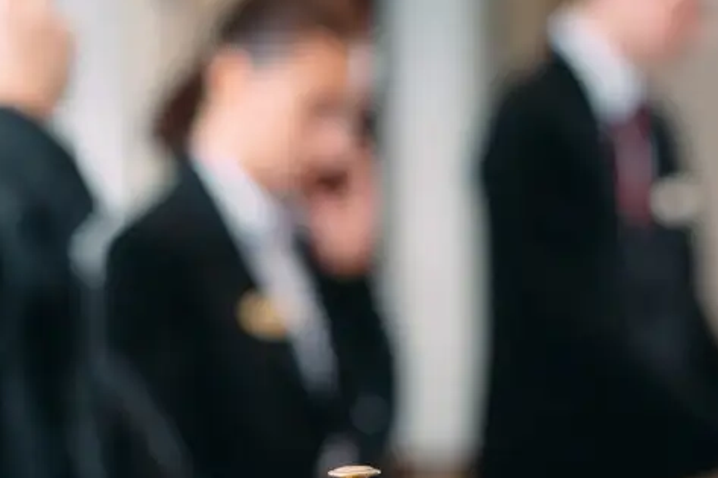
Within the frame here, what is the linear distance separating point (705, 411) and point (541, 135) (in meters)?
0.62

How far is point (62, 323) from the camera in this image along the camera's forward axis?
2047mm

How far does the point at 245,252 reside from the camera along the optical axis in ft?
9.47

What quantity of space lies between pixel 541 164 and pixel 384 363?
2.34 feet

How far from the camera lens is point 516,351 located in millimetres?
3881

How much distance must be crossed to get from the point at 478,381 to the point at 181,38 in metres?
2.18

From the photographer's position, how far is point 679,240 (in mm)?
4049

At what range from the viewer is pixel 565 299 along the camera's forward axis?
378cm

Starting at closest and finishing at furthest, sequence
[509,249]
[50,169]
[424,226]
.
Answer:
1. [50,169]
2. [509,249]
3. [424,226]

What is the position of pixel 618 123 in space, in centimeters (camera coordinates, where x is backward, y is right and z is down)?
(-403, 53, -23)

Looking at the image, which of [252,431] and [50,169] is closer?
[50,169]

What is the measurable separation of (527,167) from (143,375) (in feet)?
4.57

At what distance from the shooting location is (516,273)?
3.84 meters

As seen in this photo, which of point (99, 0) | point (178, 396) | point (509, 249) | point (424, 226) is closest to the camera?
point (178, 396)

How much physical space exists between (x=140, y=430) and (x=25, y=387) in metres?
0.57

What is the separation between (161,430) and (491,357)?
146 cm

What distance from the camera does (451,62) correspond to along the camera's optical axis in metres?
7.18

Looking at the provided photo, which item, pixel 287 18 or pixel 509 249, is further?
pixel 509 249

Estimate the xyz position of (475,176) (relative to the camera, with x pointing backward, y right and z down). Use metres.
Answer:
(-4.09, 0.24, -0.13)

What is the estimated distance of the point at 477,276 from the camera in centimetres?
737

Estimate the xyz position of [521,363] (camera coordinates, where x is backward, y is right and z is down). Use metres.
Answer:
(-3.88, 0.32, 0.24)

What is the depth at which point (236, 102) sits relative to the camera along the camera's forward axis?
305 centimetres

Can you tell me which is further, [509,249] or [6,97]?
[509,249]
